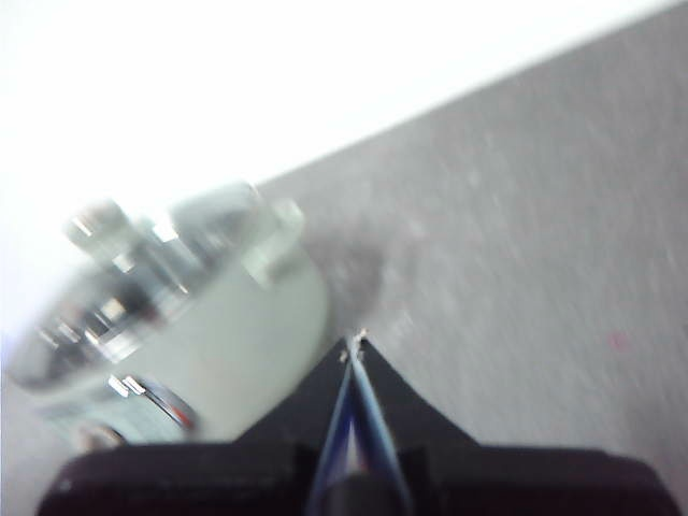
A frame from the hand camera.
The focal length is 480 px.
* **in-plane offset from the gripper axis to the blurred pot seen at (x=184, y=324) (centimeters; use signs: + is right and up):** -10.9, -8.3
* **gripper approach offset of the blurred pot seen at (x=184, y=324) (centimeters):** 16.5
